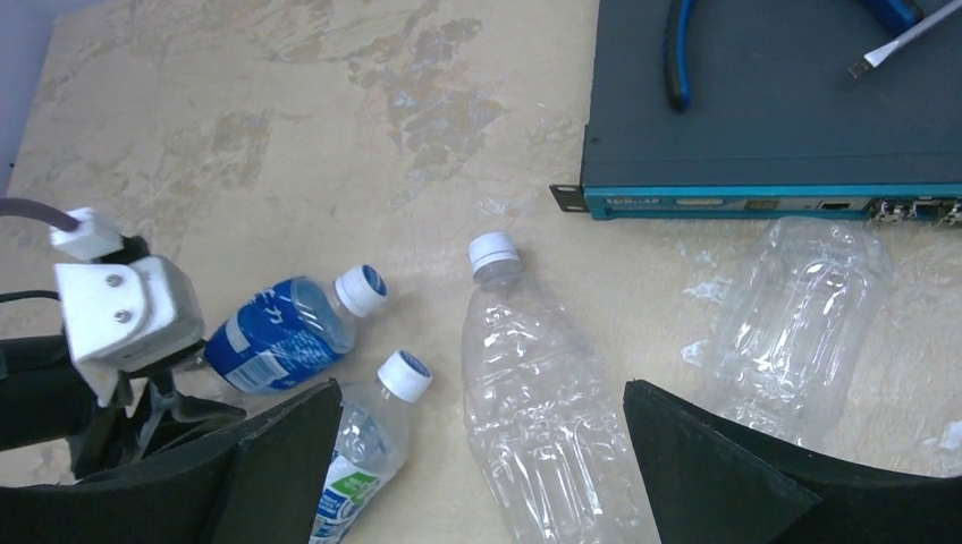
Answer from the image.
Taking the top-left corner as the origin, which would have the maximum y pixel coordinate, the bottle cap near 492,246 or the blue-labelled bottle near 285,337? the blue-labelled bottle
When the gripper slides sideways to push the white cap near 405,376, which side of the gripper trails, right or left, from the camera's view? right
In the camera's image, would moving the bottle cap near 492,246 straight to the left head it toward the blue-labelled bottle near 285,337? yes
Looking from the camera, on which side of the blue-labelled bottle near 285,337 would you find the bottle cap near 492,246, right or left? right
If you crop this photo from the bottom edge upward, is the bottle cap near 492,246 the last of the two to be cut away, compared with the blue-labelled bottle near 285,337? yes
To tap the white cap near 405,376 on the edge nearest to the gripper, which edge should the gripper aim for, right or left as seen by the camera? right
